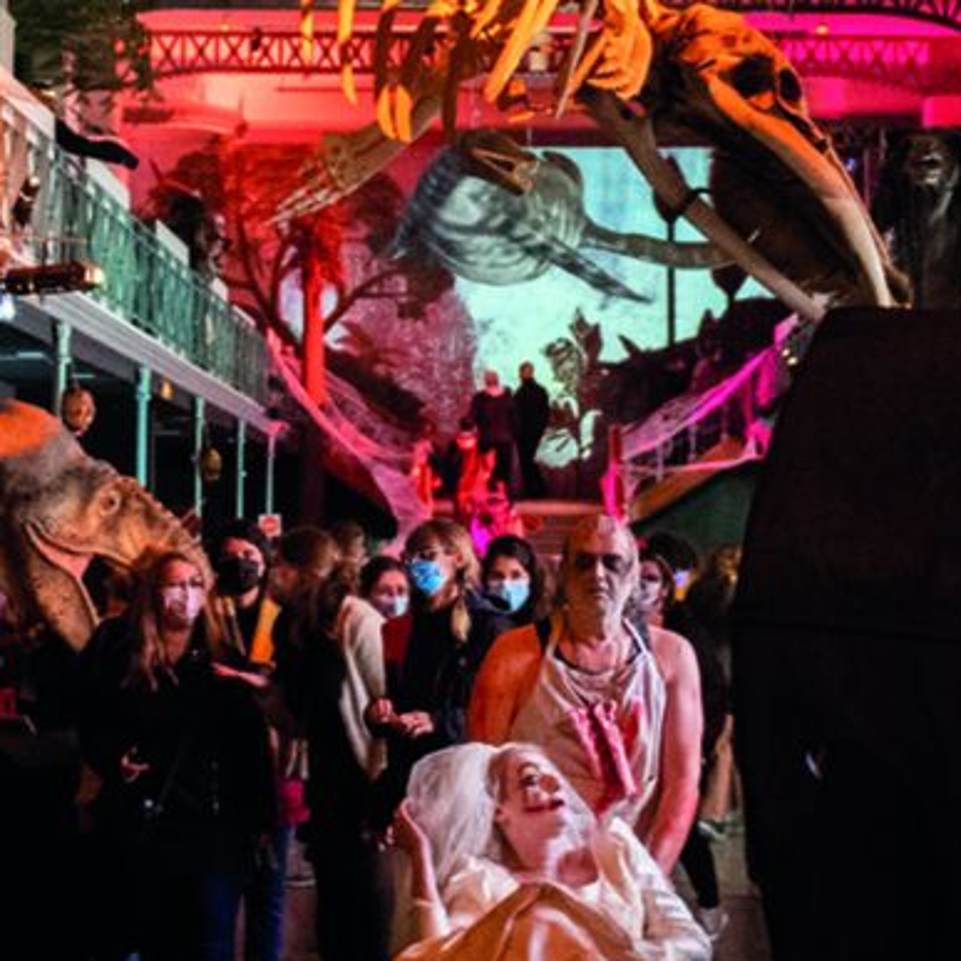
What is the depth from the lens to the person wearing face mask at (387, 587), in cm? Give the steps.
Edge pixels: (384, 555), (384, 619)
Physical span parallel to the image plane: about 21.5 cm
Span in pixels = 619 - 555 = 64 px
Focal length: about 2260 px
Depth = focal length * physical span / span in pixels = 2260 * 21.5 / 64 = 759.2 cm
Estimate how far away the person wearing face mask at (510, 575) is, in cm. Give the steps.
Edge pixels: (513, 534), (513, 627)
Physical span parallel to the image plane: about 31.9 cm
Span in pixels = 627 - 534 = 93 px
Depth = focal length * physical span / span in pixels = 2260 * 31.9 / 93 = 775.2 cm
